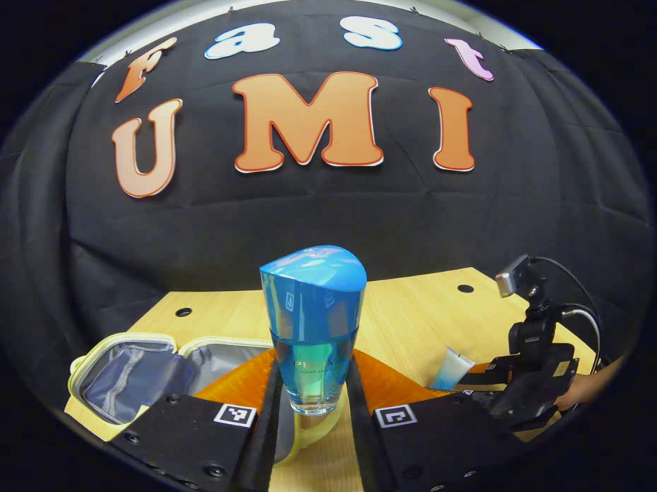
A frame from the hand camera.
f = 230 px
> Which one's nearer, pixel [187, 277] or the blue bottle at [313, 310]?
the blue bottle at [313, 310]
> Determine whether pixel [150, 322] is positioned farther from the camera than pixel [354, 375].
yes
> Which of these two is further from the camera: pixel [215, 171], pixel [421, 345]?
pixel [215, 171]
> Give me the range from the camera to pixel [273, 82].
approximately 0.423 m
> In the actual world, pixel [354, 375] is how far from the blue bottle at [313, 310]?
approximately 0.059 m
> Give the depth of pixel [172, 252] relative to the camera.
approximately 0.590 m
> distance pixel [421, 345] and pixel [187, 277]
approximately 0.705 m
